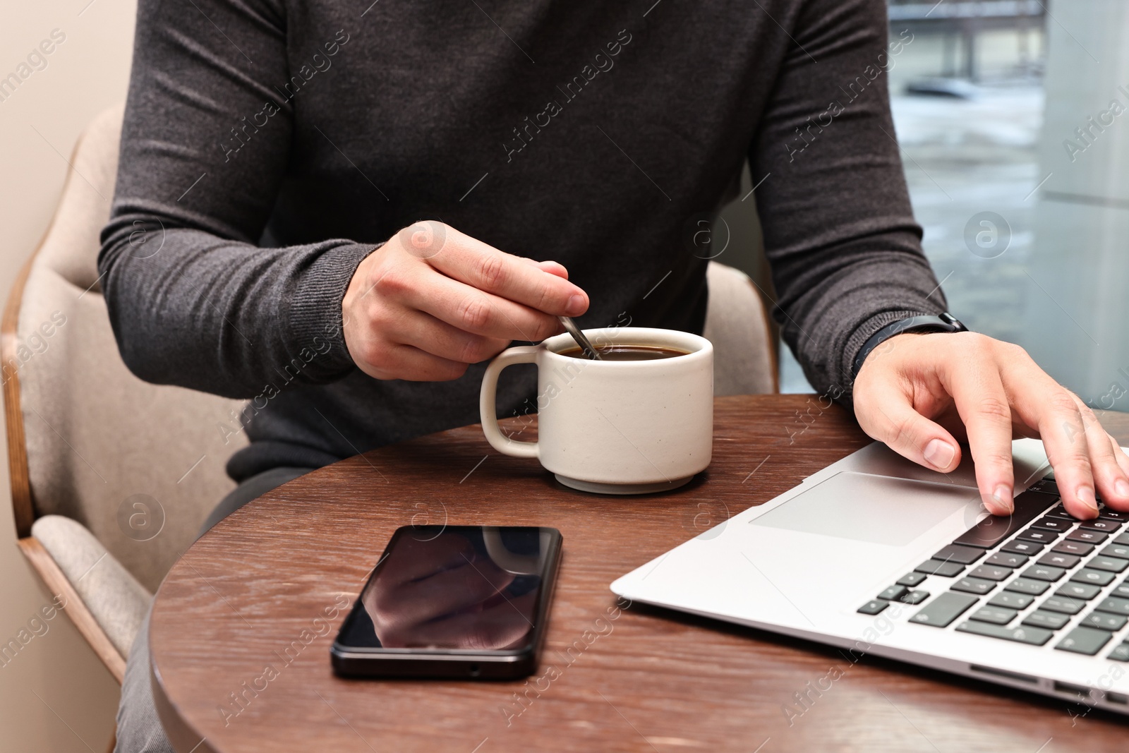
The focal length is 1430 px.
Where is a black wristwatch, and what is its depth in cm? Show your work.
Position in the image: (907, 327)
Edges: (855, 357), (954, 316)
Size in the image = sqrt((954 - 855)**2 + (357 - 316)**2) = 107 px
Physical size ~ 6.0 cm
Distance from the camera = focal length * physical size / size in the image = 1430 * 6.0 / 107 = 80.2 cm
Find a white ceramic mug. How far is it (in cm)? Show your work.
Position in the image: (614, 411)
Edges: (479, 406), (711, 413)
Size in the image = sqrt((711 - 479)**2 + (413 - 406)**2) = 232 px
Physical size ~ 11.3 cm
Distance from the camera = focal length * physical size / size in the image = 1430 * 11.3 / 232 = 69.7 cm
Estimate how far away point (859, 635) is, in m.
0.543
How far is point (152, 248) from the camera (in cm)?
83.1
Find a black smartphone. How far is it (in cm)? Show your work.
Position in the image: (451, 604)
Edges: (330, 649), (558, 564)
Size in the image = sqrt((558 - 330)**2 + (649 - 564)**2) = 243 px
Physical size ~ 9.8 cm
Distance from the camera = focal length * physical size / size in the image = 1430 * 9.8 / 243 = 57.7 cm
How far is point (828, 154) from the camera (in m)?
0.978
